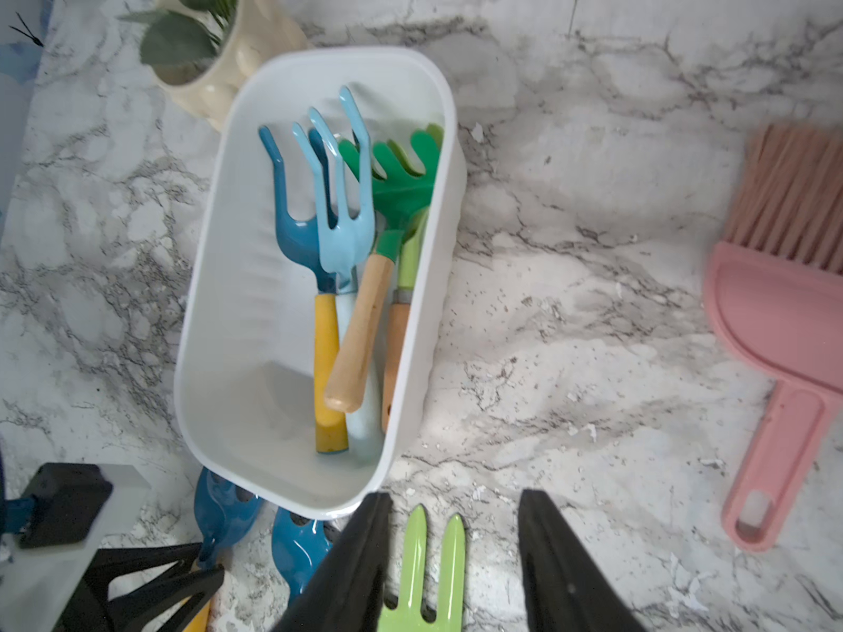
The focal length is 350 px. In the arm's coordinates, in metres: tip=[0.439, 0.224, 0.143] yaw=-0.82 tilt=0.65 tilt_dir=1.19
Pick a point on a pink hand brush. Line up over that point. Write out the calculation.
Pink hand brush: at (834, 306)
Spot straight below the gripper: (514, 426)
Gap right in the picture ≈ 0.156 m
Gap up in the picture ≈ 0.065 m
Picture right, in the arm's axes = (cos(yaw), sin(yaw)) = (cos(-0.82), sin(-0.82)) = (0.682, -0.731)
Picture up, in the arm's axes = (-sin(yaw), cos(yaw)) = (0.731, 0.682)
Move = gap right × picture right + gap up × picture up = 0.156 × (0.682, -0.731) + 0.065 × (0.731, 0.682) = (0.154, -0.070) m
Goal = tip + move = (0.439, 0.224) + (0.154, -0.070) = (0.593, 0.154) m
Distance to move = √(0.154² + (-0.070)²) = 0.169 m
Lined up already (within 0.02 m)? 0.169 ≥ 0.02, so no
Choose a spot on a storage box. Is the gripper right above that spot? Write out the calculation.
Storage box: at (232, 328)
Spot straight below the gripper: (514, 426)
Gap right in the picture ≈ -0.196 m
Gap up in the picture ≈ 0.058 m
Picture right, in the arm's axes = (cos(yaw), sin(yaw)) = (cos(-0.82), sin(-0.82)) = (0.682, -0.731)
Picture up, in the arm's axes = (-sin(yaw), cos(yaw)) = (0.731, 0.682)
Move = gap right × picture right + gap up × picture up = -0.196 × (0.682, -0.731) + 0.058 × (0.731, 0.682) = (-0.091, 0.183) m
Goal = tip + move = (0.439, 0.224) + (-0.091, 0.183) = (0.348, 0.407) m
Distance to move = √((-0.091)² + 0.183²) = 0.204 m
Lined up (within 0.02 m)? 0.204 ≥ 0.02, so no
